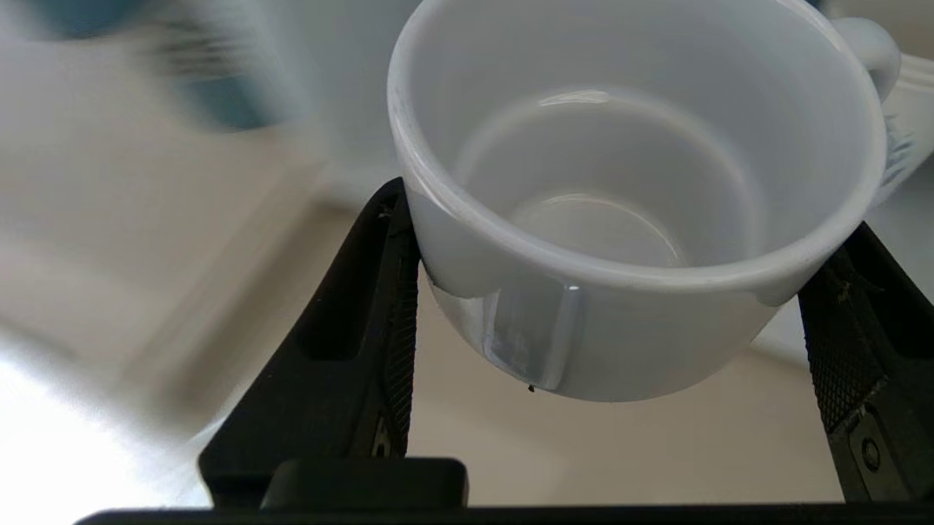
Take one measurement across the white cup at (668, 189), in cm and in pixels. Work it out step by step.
Physical size ≈ 6.7 cm
Opposite edges: (390, 67), (825, 258)
Size in the image = √((825 − 390)² + (258 − 67)²) = 475 px
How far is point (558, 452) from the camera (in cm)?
28.0
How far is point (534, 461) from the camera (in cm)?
27.8
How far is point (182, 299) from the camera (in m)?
0.347
